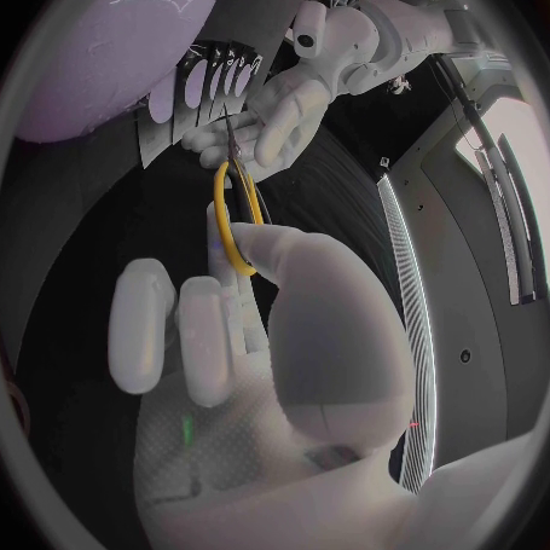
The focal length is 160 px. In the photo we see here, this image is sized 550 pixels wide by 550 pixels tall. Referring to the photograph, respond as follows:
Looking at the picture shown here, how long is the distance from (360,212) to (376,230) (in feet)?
0.838

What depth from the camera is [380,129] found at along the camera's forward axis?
70.93 inches

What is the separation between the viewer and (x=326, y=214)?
1041mm

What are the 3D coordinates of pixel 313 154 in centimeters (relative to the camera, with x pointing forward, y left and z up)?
(133.2, -36.1, 90.1)

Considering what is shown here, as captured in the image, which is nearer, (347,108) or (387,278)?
(387,278)

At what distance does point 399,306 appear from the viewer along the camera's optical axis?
46.66 inches

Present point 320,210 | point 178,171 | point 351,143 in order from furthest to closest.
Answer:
1. point 351,143
2. point 320,210
3. point 178,171

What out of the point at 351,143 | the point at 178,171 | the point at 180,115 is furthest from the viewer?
the point at 351,143

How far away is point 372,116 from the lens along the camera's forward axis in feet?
5.660

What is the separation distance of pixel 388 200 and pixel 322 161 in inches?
49.22

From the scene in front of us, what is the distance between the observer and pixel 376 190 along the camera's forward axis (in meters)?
2.088

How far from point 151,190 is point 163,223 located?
0.156 m

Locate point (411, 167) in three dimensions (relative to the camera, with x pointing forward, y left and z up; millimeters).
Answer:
(1634, -1945, 1219)

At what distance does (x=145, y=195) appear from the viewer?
0.501 meters

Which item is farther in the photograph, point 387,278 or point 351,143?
point 351,143

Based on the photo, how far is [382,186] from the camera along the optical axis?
2.086 metres

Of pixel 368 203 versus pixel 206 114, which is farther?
pixel 368 203

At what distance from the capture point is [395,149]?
1.864 metres

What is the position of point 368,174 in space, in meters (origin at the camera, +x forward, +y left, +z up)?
(2.223, -1.529, 1.315)

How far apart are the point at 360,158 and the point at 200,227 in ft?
8.942

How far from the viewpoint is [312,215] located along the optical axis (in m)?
0.949

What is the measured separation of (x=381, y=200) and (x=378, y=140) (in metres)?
0.802

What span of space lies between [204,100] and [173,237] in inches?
15.04
